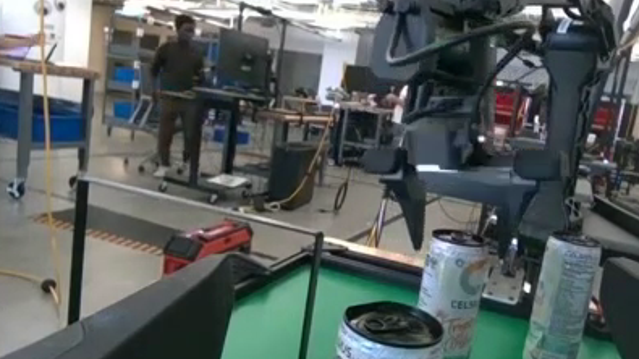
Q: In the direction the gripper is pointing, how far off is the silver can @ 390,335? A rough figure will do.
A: 5 inches from the fingertips.
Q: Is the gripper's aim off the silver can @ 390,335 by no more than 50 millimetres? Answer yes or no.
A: No.
